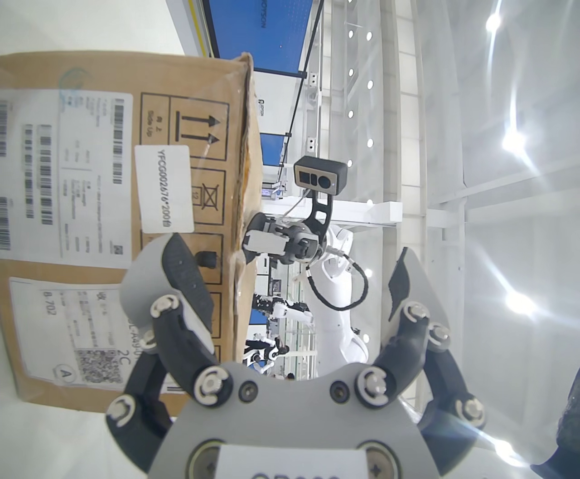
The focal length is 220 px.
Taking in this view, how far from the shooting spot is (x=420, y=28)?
472.8 centimetres

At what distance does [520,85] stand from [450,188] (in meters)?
2.067

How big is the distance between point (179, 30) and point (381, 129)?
5136 millimetres

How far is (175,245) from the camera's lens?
9.3 centimetres

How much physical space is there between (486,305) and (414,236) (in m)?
1.962

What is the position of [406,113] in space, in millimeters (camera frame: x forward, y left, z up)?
(4952, -2572, 2947)

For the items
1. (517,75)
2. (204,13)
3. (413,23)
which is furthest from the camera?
(413,23)

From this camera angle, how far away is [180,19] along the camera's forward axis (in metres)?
1.598

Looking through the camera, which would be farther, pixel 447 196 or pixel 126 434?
pixel 447 196

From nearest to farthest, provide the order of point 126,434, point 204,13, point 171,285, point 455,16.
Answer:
point 126,434 → point 171,285 → point 204,13 → point 455,16

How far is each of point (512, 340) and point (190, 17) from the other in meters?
6.199

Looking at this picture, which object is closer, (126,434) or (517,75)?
(126,434)

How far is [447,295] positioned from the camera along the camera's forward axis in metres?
4.711

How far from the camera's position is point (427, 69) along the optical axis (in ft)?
15.473

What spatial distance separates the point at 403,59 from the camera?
4841 mm

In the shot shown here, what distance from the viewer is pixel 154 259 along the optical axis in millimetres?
84

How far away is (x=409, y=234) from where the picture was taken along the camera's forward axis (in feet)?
16.877

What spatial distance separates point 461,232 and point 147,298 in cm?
556.6

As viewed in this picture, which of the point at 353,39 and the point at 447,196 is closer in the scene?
the point at 447,196

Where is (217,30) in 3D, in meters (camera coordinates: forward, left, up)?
(2.074, 0.809, 2.127)

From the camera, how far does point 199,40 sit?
2.028m

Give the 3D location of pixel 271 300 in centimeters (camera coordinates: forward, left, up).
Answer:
(230.2, 26.7, -65.2)

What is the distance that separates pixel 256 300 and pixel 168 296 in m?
2.367
